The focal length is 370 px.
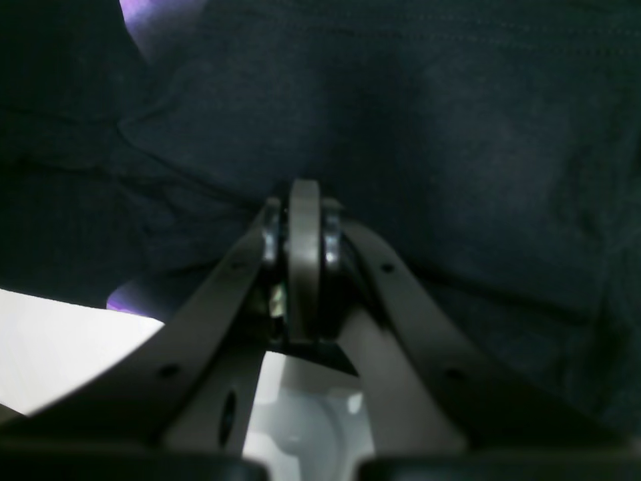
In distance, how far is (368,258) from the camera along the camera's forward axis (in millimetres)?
87

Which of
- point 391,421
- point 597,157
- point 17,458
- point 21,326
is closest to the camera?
point 17,458

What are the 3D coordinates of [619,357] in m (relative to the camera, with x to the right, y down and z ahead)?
(0.107, 0.042, 0.132)

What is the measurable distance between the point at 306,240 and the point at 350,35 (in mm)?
101

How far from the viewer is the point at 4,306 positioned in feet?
0.709

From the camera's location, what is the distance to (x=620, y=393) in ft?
0.430

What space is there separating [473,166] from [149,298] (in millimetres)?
154

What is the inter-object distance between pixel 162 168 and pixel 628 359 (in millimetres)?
199

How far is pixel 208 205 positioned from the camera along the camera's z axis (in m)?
0.164

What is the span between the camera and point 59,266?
18.5 cm

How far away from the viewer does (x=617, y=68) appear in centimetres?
14.1

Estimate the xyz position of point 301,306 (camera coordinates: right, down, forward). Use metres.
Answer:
(-0.005, 0.017, 0.097)

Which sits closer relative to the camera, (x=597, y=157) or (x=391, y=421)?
(x=391, y=421)

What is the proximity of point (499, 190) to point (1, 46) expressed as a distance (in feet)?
0.846

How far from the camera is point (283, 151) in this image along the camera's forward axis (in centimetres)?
15.6

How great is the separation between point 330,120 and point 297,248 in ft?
0.257

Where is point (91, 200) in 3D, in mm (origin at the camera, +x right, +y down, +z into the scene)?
(-111, -19, 174)

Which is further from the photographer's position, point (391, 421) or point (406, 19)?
point (406, 19)

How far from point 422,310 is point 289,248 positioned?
38 mm

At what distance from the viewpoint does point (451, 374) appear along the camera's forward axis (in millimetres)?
58

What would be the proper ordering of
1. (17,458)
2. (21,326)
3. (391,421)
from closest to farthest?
1. (17,458)
2. (391,421)
3. (21,326)

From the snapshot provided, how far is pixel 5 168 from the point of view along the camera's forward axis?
0.183m

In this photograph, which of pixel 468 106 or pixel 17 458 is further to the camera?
pixel 468 106
